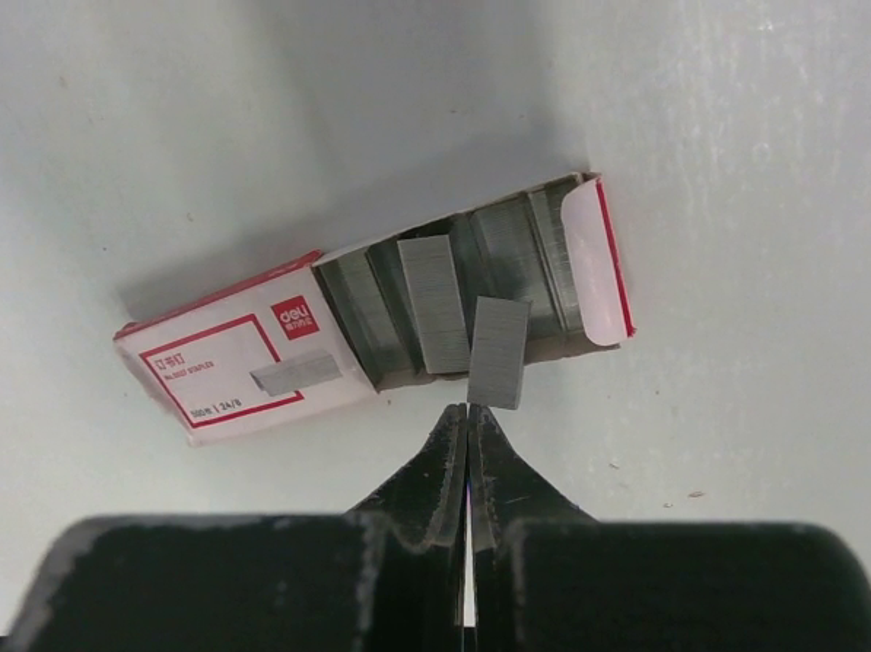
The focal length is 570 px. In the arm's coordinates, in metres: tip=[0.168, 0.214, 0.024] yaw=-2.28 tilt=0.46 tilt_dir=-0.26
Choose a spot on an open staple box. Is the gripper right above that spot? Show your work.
Open staple box: at (248, 365)
Spot straight below the gripper: (477, 398)
Error right in the picture ≈ -0.059 m
Error up in the picture ≈ 0.012 m
Picture right, in the arm's axes = (cos(yaw), sin(yaw)) = (cos(-2.28), sin(-2.28)) = (-0.651, -0.759)
Picture up, in the arm's axes = (-sin(yaw), cos(yaw)) = (0.759, -0.651)
Move = error right × picture right + error up × picture up = -0.059 × (-0.651, -0.759) + 0.012 × (0.759, -0.651) = (0.048, 0.037) m
Target = tip + move = (0.168, 0.214) + (0.048, 0.037) = (0.216, 0.251) m
Distance to move = √(0.048² + 0.037²) = 0.061 m
Lined up (within 0.02 m)? 0.061 ≥ 0.02, so no
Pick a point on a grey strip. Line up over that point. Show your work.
Grey strip: at (499, 350)
Spot straight below the gripper: (477, 398)
Error right in the picture ≈ 0.008 m
Error up in the picture ≈ 0.021 m
Picture right, in the arm's axes = (cos(yaw), sin(yaw)) = (cos(-2.28), sin(-2.28)) = (-0.651, -0.759)
Picture up, in the arm's axes = (-sin(yaw), cos(yaw)) = (0.759, -0.651)
Move = error right × picture right + error up × picture up = 0.008 × (-0.651, -0.759) + 0.021 × (0.759, -0.651) = (0.011, -0.020) m
Target = tip + move = (0.168, 0.214) + (0.011, -0.020) = (0.179, 0.194) m
Distance to move = √(0.011² + (-0.020)²) = 0.023 m
Already lined up (within 0.02 m)? 0.023 ≥ 0.02, so no
